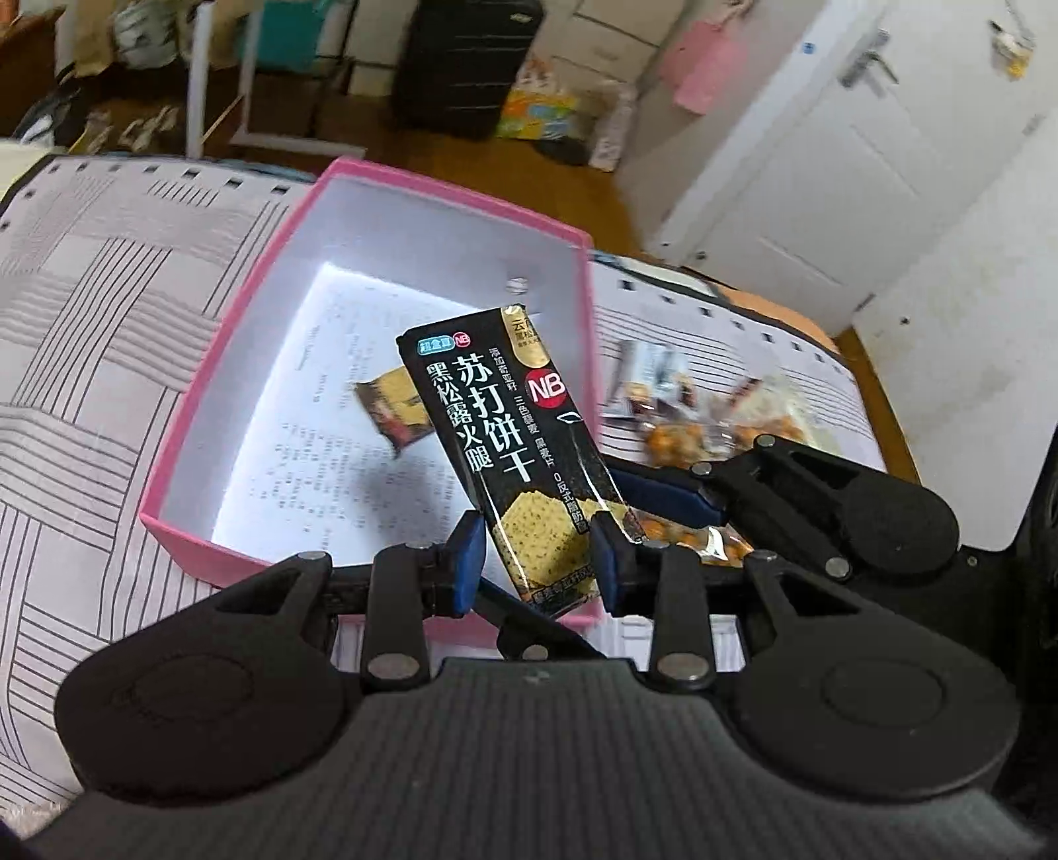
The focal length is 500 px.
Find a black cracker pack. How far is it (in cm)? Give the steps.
Location: (509, 450)
Edge pixels: (454, 317), (596, 593)
Size in pixels = √((596 − 454)² + (593 − 317)²) = 310 px
Actual size ≈ 11.1 cm
Distance = focal length × actual size ÷ size in pixels = 500 × 11.1 ÷ 310 = 17.9 cm
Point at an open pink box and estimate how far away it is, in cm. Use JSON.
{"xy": [224, 370], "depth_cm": 22.3}
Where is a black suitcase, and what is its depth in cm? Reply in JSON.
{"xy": [462, 59], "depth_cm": 118.3}
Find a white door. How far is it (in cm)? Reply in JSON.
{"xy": [826, 165], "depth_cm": 115.4}
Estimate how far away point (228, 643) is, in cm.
5.7
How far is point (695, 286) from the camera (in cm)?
62.5
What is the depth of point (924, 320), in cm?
139.9
